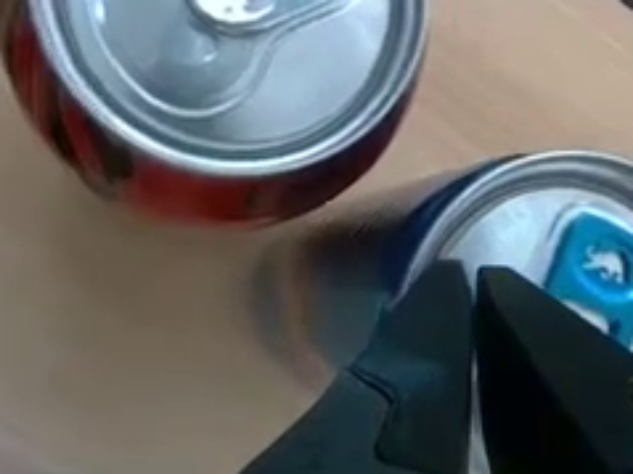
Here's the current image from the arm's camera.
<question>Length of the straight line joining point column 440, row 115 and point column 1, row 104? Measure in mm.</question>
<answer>about 120 millimeters</answer>
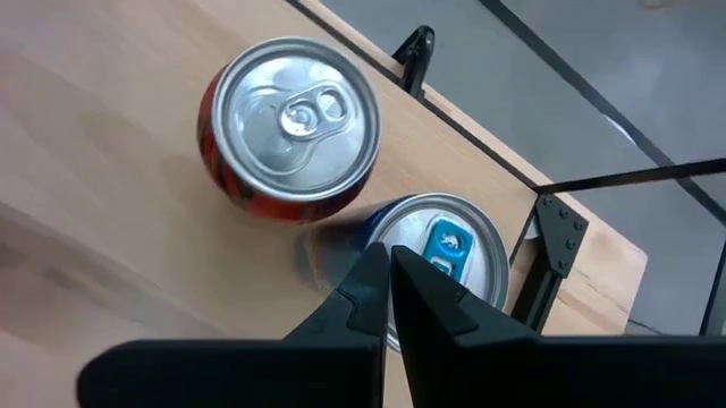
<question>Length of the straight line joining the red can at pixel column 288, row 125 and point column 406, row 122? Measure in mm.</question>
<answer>about 166 millimeters</answer>
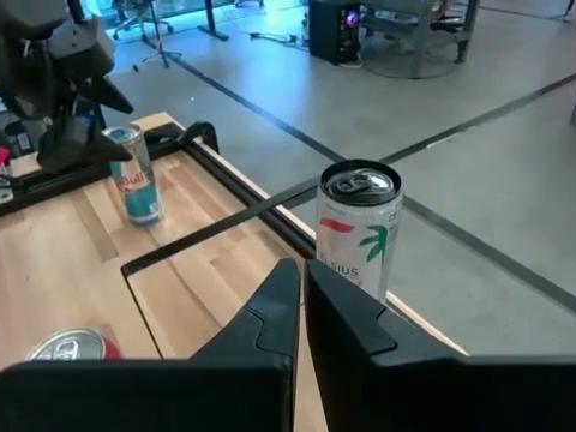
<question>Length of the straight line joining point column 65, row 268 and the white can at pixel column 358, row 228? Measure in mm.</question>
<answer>about 415 millimeters</answer>
